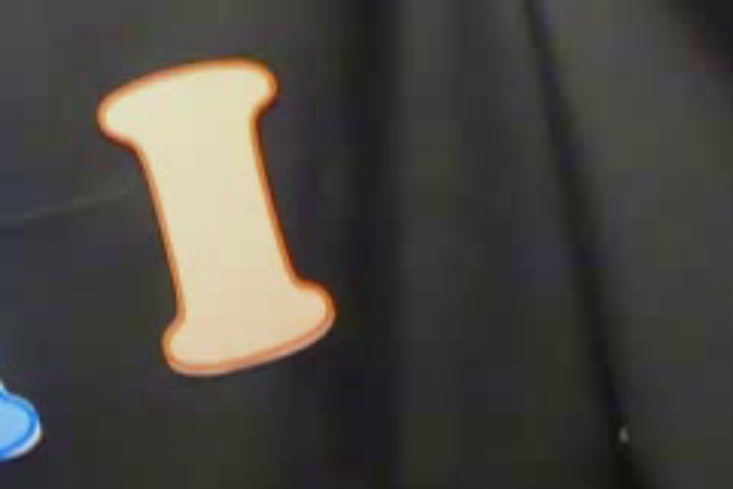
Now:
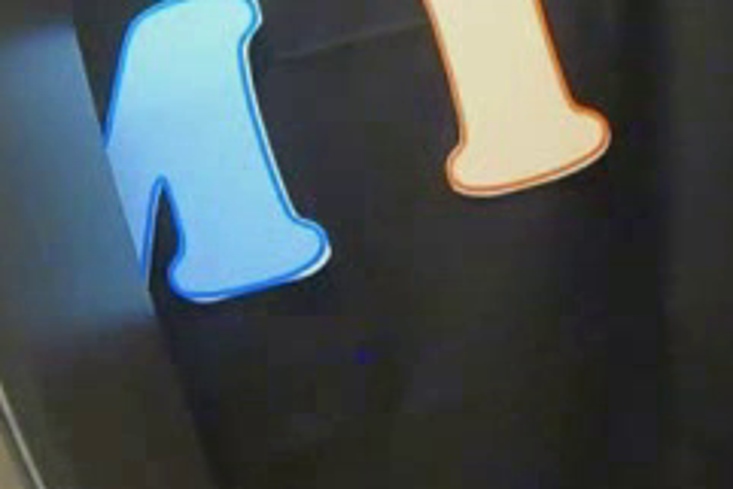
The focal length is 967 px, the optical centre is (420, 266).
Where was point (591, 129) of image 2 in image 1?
[315, 305]
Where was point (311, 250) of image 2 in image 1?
[22, 427]
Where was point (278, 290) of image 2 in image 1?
out of view
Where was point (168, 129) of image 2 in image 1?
out of view
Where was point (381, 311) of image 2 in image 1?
out of view
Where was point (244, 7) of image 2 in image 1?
out of view
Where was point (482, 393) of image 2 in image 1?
out of view
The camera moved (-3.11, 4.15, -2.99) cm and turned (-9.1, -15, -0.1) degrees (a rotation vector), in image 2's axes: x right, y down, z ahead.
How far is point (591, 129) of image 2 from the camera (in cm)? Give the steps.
Match in image 1: (315, 305)
Lens distortion: too large to triangulate
Estimated depth: about 92.9 cm
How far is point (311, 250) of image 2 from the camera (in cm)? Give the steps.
Match in image 1: (22, 427)
Lens distortion: too large to triangulate
Estimated depth: about 89.4 cm
